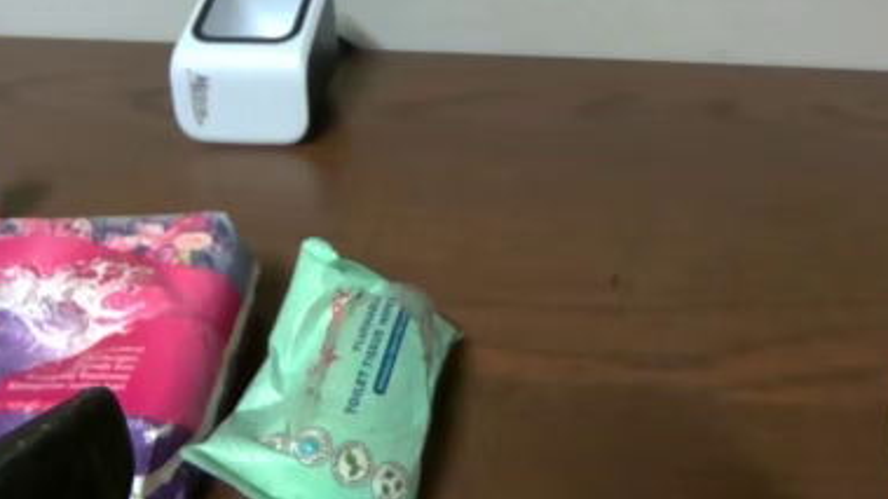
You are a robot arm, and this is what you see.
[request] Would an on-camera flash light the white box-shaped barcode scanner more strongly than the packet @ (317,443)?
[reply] no
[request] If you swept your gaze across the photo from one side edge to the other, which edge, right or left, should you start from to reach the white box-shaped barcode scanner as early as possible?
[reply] left
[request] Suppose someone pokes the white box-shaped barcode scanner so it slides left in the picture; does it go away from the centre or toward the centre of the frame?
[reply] away from the centre
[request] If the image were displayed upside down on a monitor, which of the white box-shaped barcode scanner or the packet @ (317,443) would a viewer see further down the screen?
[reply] the white box-shaped barcode scanner
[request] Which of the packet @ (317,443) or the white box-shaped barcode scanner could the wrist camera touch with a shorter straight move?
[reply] the packet
